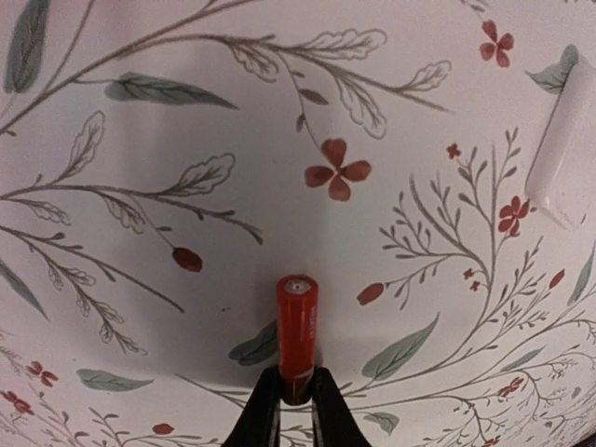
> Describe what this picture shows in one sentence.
A dark gripper is at a small red cylindrical object lying on a pale surface patterned with flowers, leaves and branches, with a white object at the right edge.
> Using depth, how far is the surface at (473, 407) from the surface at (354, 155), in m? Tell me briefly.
Best guess: 0.140 m.
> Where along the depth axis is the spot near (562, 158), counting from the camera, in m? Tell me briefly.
Somewhere near 0.074 m.
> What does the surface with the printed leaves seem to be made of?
It seems to be made of fabric.
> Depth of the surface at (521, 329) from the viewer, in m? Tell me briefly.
Somewhere near 0.102 m.
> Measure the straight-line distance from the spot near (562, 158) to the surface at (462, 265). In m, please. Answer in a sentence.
They're about 0.048 m apart.
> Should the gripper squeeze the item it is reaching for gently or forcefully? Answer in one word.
Gently
